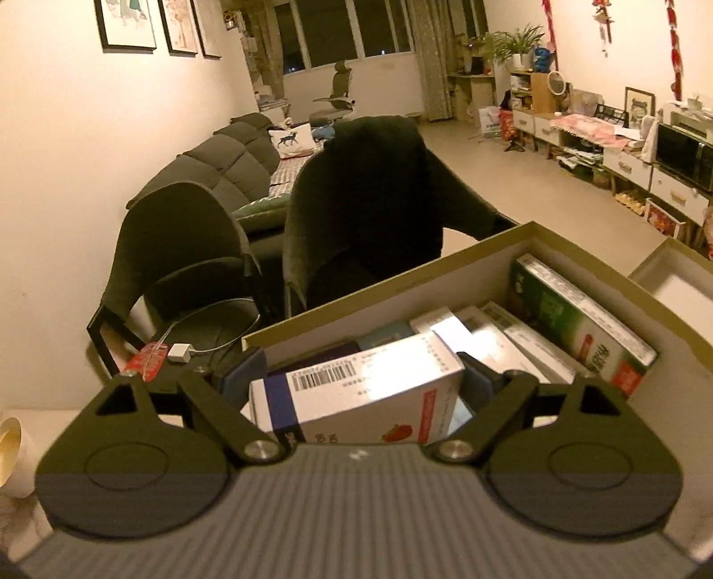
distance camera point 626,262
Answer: 128.0 centimeters
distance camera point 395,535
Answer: 3.9 centimeters
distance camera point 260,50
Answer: 332.1 centimeters
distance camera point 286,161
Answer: 230.4 centimeters
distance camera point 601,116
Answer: 174.3 centimeters
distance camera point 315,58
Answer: 368.0 centimeters
